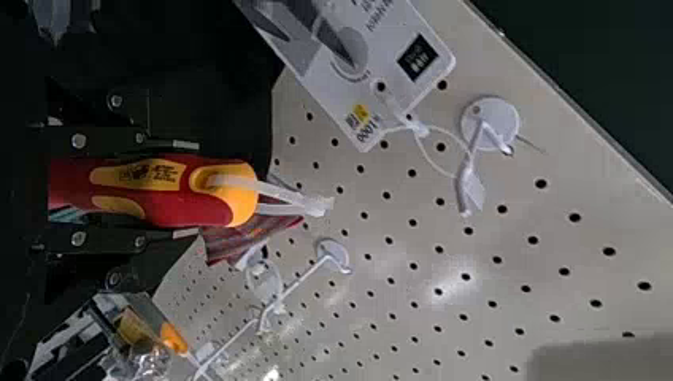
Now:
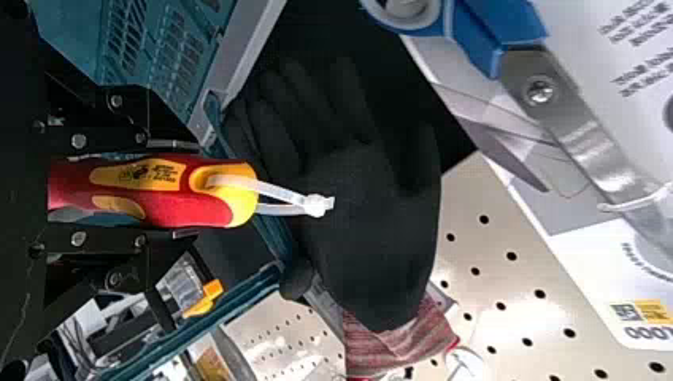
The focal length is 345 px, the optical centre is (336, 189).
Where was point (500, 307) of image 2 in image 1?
[341, 191]
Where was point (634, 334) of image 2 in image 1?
[361, 138]
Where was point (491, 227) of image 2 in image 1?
[316, 122]
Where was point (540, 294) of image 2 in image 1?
[361, 169]
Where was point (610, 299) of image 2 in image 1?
[343, 115]
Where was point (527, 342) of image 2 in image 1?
[364, 215]
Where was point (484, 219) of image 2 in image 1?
[312, 117]
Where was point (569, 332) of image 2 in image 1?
[386, 195]
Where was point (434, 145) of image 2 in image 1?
[260, 61]
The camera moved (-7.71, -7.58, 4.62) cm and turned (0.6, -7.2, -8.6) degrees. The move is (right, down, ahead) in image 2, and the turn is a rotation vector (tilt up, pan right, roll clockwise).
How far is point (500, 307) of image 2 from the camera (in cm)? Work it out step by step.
In image 1: (341, 191)
Lens distortion: small
Without the rotation = (341, 191) rotated by (-0.6, 7.2, 8.6) degrees = (384, 199)
Parallax in x = 384 - 500 = -116 px
Pixels from centre = 384 - 336 = 48 px
Depth = (focal length * move right - pixels from centre * move ahead) / parallax = (345 * (-7.71) - 48 * 4.62) / (-116) = (-2659.95 - 221.76) / (-116) = -2881.71 / (-116) = 24.8 cm
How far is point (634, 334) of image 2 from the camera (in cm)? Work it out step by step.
In image 1: (361, 138)
Lens distortion: small
Without the rotation = (361, 138) rotated by (-0.6, 7.2, 8.6) degrees = (412, 148)
Parallax in x = 412 - 634 = -222 px
Pixels from centre = 412 - 336 = 76 px
Depth = (focal length * move right - pixels from centre * move ahead) / parallax = (345 * (-7.71) - 76 * 4.62) / (-222) = (-2659.95 - 351.12) / (-222) = -3011.07 / (-222) = 13.6 cm
